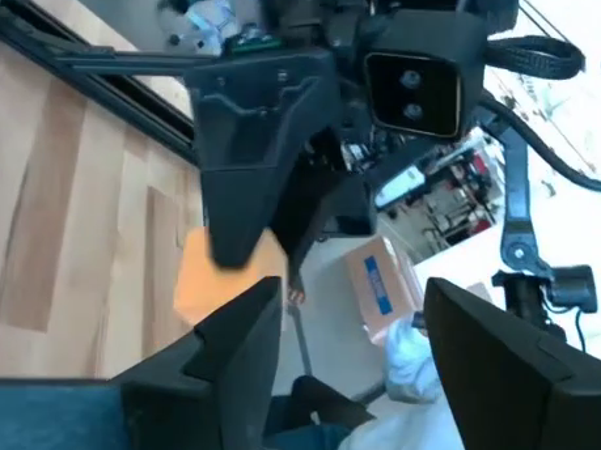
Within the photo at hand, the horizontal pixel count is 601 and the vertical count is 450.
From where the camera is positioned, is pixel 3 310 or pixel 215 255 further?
pixel 3 310

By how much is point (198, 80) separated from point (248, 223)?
0.067 m

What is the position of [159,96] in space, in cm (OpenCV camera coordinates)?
(-20.3, -18.6, 62.1)

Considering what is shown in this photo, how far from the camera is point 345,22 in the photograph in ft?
0.553

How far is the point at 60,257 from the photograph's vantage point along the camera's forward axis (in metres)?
0.389

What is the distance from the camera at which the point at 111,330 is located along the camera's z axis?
393mm

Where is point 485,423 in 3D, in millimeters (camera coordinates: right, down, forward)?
(34, 37, 76)

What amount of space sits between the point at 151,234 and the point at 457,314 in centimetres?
45.9

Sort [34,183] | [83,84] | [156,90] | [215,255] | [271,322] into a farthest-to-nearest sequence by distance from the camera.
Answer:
1. [156,90]
2. [83,84]
3. [34,183]
4. [215,255]
5. [271,322]

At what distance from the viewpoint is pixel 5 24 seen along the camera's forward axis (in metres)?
0.449

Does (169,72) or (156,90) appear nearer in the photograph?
(169,72)

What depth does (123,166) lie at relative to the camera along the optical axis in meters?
0.516

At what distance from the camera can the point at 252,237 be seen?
0.156 meters

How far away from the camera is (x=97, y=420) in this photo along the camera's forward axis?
0.036 meters

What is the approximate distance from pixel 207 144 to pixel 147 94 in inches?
18.83

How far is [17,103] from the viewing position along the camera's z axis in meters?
0.436

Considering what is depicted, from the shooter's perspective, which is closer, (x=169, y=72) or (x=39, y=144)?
(x=39, y=144)

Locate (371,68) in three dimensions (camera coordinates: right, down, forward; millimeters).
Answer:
(28, -63, 169)

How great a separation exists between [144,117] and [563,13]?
4472mm

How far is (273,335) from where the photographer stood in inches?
3.51

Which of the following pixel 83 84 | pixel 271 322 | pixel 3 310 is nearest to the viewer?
pixel 271 322

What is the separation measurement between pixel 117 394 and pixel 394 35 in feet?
0.546

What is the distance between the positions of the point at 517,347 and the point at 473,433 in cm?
2.4
